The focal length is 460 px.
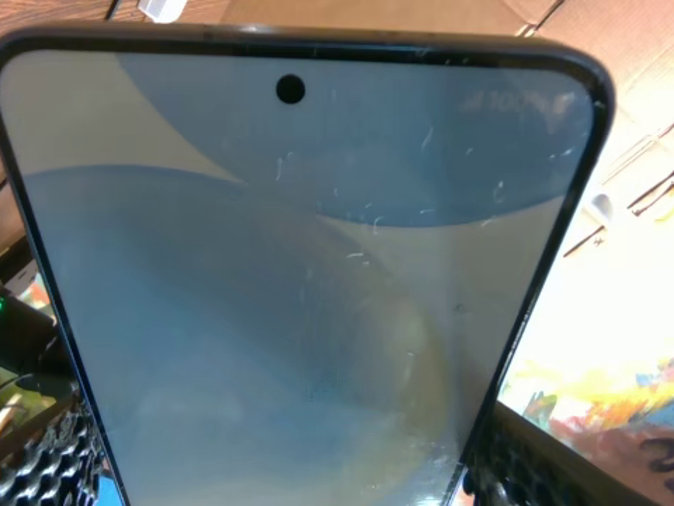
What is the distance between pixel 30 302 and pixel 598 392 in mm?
1297

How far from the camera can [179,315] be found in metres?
0.072

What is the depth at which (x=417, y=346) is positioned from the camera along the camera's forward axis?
0.077 m

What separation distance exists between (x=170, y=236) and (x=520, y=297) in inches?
2.12

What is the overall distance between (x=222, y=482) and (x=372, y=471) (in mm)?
32

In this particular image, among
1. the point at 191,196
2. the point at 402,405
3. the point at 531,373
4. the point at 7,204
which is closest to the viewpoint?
the point at 191,196

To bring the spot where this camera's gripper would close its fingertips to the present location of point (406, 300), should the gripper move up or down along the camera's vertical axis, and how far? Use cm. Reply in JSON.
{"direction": "up", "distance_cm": 2.7}

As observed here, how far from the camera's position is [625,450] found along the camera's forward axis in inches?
51.89

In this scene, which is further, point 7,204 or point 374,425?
point 7,204

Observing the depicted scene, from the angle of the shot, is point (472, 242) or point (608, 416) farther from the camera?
point (608, 416)

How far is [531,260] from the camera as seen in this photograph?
7.0cm

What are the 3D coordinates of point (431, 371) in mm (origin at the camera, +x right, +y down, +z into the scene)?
(16, 20, 80)

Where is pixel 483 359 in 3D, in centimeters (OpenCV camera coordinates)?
(2.4, 1.8, 7.9)

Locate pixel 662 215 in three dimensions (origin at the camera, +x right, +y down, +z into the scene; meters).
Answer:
(0.640, -0.073, 0.957)

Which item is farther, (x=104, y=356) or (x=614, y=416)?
(x=614, y=416)

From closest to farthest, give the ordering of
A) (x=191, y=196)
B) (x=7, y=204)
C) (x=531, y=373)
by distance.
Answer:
(x=191, y=196) < (x=7, y=204) < (x=531, y=373)

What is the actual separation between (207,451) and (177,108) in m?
0.067

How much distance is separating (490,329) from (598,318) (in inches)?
46.90

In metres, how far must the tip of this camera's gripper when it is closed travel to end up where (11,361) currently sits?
0.436

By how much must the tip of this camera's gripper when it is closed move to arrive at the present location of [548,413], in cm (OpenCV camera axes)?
(57.5, 39.9, 118.0)

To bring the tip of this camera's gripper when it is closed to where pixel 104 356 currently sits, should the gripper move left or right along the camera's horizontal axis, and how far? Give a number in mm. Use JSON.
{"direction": "left", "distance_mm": 30}

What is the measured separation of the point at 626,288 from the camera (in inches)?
41.70

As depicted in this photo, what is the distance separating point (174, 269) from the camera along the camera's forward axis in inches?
2.68

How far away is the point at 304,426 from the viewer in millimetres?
86

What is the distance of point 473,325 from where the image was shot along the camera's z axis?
7.5 cm

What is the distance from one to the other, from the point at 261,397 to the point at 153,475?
0.111ft

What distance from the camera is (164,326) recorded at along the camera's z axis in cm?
7.3
